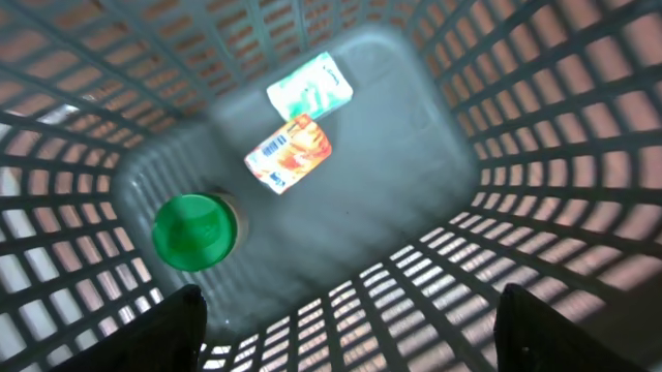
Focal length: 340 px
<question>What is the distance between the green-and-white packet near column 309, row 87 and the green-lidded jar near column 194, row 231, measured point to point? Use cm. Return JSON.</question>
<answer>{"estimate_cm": 17.6}</answer>
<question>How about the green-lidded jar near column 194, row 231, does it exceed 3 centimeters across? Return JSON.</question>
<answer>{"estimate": true}</answer>
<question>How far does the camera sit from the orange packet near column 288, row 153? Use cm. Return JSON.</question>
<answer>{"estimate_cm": 31.6}</answer>
